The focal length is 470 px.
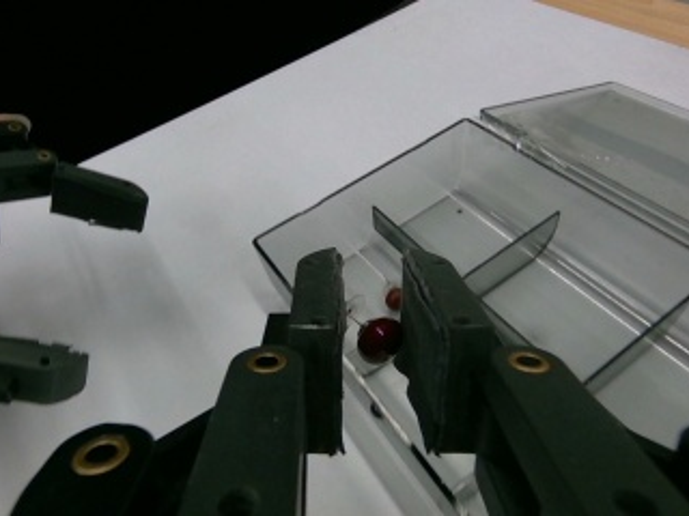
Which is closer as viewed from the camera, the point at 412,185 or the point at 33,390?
the point at 33,390

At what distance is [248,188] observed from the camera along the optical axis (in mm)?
293

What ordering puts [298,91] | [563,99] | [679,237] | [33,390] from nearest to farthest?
[33,390], [679,237], [563,99], [298,91]

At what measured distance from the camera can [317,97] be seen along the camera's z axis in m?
0.345

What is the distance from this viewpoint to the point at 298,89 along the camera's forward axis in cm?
35.6

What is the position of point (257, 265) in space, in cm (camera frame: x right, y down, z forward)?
(-4.7, 0.4, 25.0)

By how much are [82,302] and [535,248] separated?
23.6 cm

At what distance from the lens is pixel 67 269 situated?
0.889 feet

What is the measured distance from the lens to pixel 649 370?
0.595 feet

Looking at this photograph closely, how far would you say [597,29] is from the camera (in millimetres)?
343

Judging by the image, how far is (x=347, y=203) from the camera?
215 mm

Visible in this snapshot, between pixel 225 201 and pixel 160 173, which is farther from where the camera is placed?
pixel 160 173

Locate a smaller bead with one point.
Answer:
[395,297]

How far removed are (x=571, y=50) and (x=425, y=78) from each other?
10.3 centimetres

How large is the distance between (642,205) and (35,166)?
244 mm

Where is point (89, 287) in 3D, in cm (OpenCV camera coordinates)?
(-14.5, 1.7, 26.0)

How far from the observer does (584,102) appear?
0.281m

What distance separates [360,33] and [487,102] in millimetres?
150

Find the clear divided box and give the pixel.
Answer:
(565, 323)
